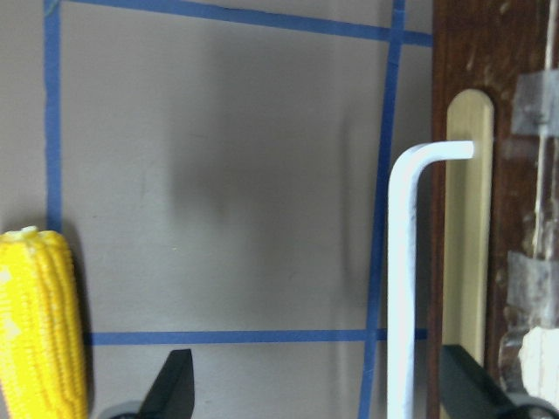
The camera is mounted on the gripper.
Query: Work out how the tool tip must move in its own frame to touch the white metal handle. In mm, please.
Result: Approximately 46 millimeters to the right, 79 millimeters up and 21 millimeters forward.
